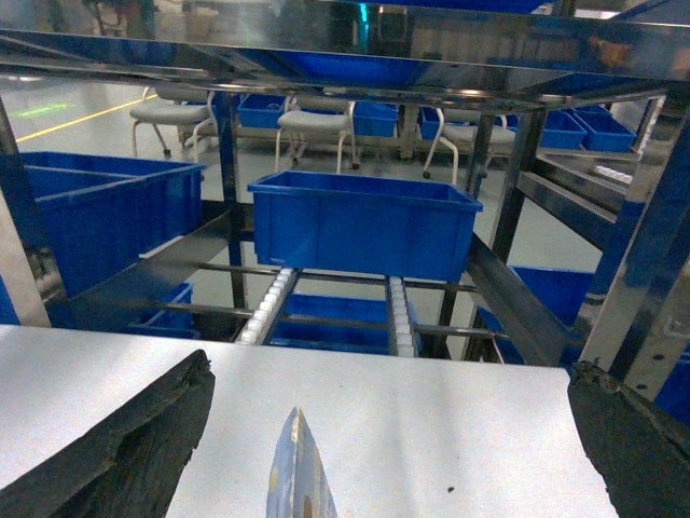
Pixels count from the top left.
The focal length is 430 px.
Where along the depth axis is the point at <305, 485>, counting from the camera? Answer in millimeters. Around 202 millimeters
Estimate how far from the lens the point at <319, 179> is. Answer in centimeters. Around 115.5 centimeters
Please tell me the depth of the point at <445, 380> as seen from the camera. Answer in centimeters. Around 46.1 centimeters
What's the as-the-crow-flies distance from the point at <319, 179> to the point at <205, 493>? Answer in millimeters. Around 916 millimeters
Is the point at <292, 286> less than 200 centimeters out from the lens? Yes
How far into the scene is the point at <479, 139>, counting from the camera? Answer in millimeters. Around 1053 millimeters
